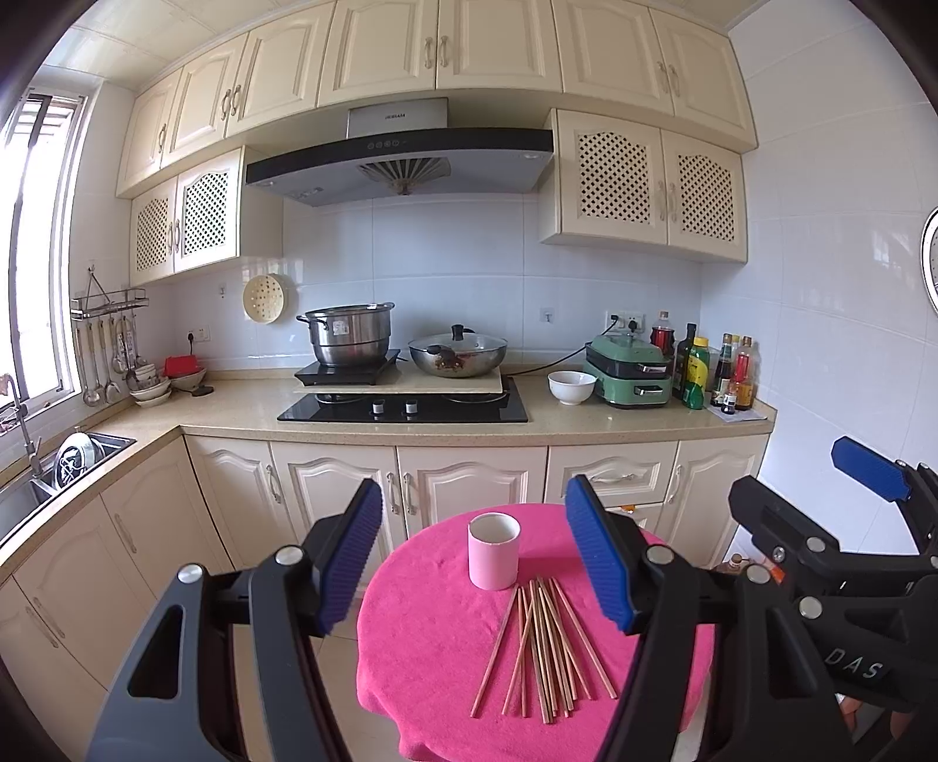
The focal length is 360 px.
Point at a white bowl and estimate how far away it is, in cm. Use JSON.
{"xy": [571, 386], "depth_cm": 104.0}
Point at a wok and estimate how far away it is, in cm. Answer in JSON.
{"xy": [458, 353], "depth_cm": 100.4}
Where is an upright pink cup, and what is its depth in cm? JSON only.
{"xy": [494, 550], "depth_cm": 48.7}
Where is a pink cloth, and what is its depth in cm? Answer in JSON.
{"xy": [434, 632], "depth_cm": 43.2}
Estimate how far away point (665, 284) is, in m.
1.317
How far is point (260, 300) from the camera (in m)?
1.323
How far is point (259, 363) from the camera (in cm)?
145.1
